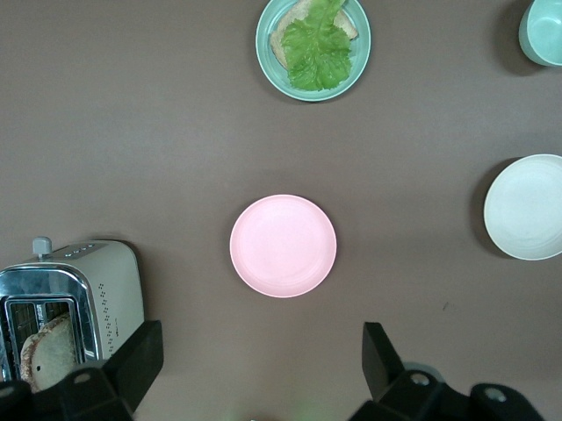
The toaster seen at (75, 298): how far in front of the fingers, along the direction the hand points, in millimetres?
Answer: about 323 mm
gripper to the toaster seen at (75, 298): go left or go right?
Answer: left
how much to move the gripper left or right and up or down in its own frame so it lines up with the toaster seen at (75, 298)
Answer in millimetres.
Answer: left by 296 mm and down by 90 mm
